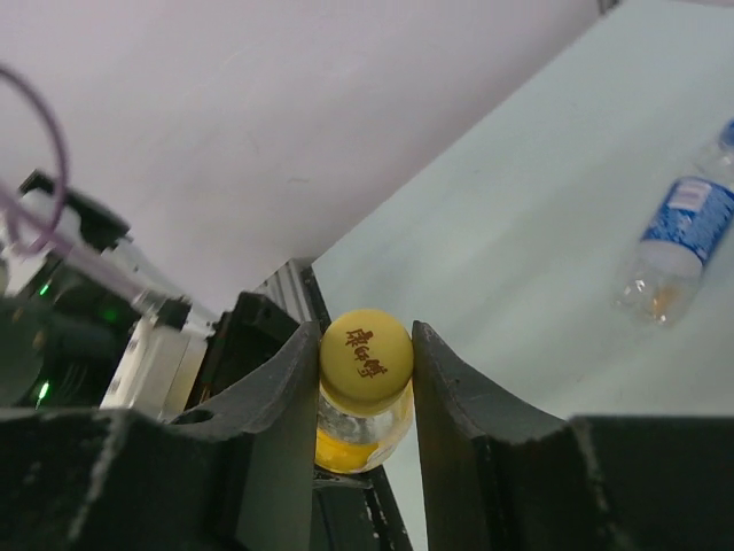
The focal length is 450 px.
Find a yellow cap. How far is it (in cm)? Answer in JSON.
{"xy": [365, 361], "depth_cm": 13.4}
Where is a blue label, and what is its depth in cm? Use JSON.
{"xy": [692, 218], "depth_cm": 40.9}
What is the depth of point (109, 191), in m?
0.72
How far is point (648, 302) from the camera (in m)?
0.44
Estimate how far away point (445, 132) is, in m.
0.83
